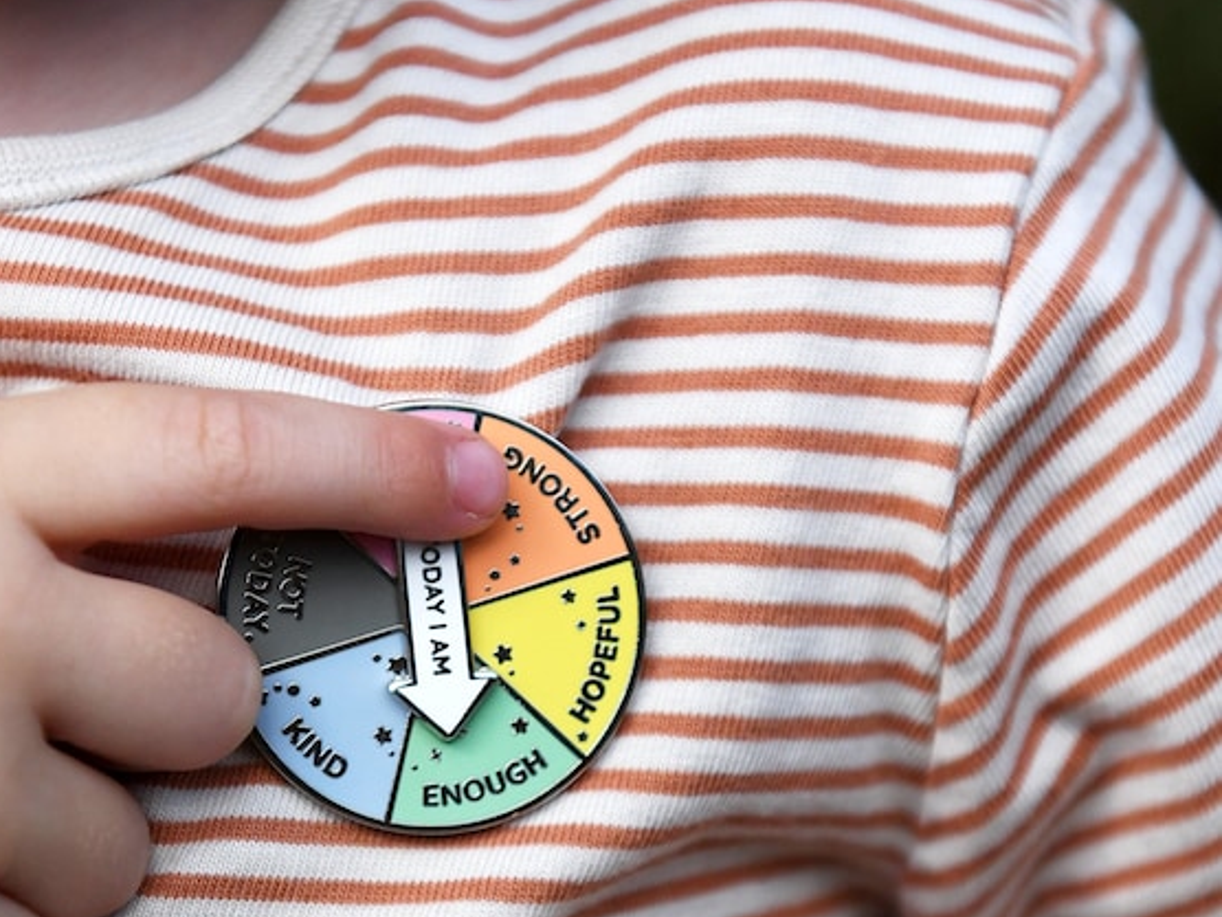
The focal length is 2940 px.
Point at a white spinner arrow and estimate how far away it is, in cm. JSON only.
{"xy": [438, 638], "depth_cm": 25.8}
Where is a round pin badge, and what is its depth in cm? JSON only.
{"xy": [445, 649], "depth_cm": 25.8}
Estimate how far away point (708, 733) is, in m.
0.260
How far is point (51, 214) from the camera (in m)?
0.262
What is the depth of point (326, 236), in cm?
26.7
